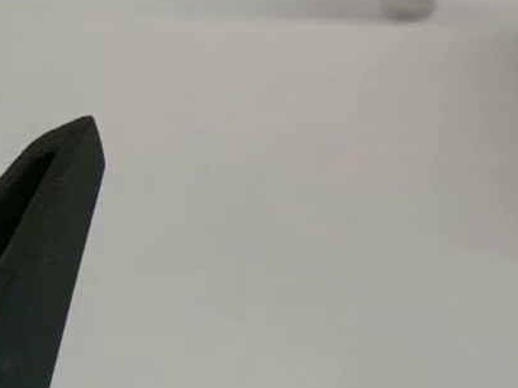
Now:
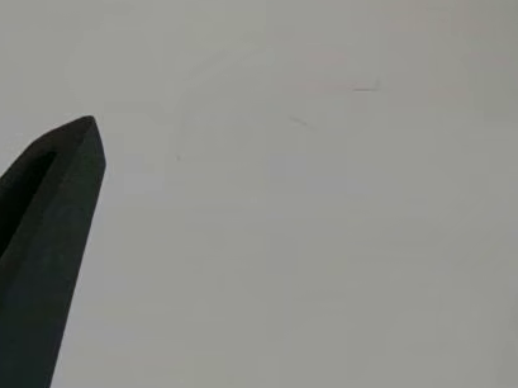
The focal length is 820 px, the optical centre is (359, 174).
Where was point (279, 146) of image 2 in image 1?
[264, 279]
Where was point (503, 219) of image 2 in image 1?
[475, 350]
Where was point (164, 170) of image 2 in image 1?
[155, 306]
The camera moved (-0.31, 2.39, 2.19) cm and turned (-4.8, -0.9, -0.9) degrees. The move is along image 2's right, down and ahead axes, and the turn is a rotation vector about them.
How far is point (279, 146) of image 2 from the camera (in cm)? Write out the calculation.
In image 1: (264, 279)
Lens distortion: small
Corrected for the turn = (264, 279) rotated by (4.8, 0.9, 0.9) degrees = (277, 208)
Disparity in y = 208 − 146 = 62 px
Pixels from centre = 208 − 174 = 34 px
Depth = (focal length × move down − pixels from centre × move ahead) ÷ disparity = (820 × 2.39 − 34 × 2.19) ÷ 62 = (1959.8 − 74.46) ÷ 62 = 1885.34 ÷ 62 = 30.4 cm
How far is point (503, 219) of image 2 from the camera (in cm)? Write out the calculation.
In image 1: (475, 350)
Lens distortion: small
Corrected for the turn = (475, 350) rotated by (4.8, 0.9, 0.9) degrees = (484, 281)
Disparity in y = 281 − 219 = 62 px
Pixels from centre = 281 − 174 = 107 px
Depth = (focal length × move down − pixels from centre × move ahead) ÷ disparity = (820 × 2.39 − 107 × 2.19) ÷ 62 = (1959.8 − 234.33) ÷ 62 = 1725.47 ÷ 62 = 27.8 cm
